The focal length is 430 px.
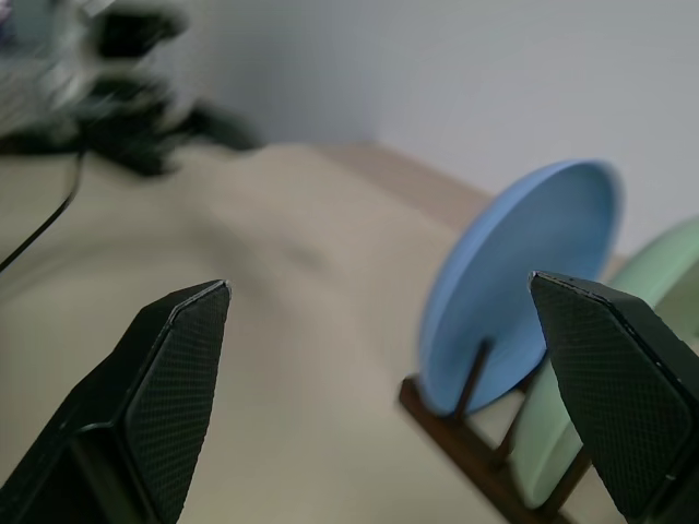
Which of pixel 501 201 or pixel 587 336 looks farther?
pixel 501 201

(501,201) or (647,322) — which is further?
(501,201)

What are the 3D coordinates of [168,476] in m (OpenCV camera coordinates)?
(-0.027, 0.034, 0.067)

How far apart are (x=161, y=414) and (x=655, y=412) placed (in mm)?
73

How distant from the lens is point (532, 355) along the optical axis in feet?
1.075

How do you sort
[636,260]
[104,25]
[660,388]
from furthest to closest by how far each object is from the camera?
[104,25] → [636,260] → [660,388]

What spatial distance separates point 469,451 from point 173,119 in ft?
0.958

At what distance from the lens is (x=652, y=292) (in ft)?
0.523

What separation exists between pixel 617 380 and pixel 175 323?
74 mm

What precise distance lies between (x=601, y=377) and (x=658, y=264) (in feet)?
0.387

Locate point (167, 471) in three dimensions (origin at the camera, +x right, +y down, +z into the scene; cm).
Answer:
(-2.7, 3.3, 6.7)

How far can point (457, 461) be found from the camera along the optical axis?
28.6 centimetres

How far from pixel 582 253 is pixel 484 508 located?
0.180m

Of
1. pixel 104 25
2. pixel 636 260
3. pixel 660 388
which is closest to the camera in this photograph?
pixel 660 388

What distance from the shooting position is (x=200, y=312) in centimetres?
8.2

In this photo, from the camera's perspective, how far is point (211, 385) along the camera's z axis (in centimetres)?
8.8

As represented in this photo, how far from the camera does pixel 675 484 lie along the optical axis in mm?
62

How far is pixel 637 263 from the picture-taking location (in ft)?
0.560

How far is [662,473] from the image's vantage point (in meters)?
0.061

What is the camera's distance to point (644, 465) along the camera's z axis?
0.065m

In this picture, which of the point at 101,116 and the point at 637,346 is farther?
the point at 101,116

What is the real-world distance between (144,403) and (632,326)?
0.076 m

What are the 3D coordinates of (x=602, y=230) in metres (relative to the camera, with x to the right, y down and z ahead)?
(0.176, -0.020, 0.292)
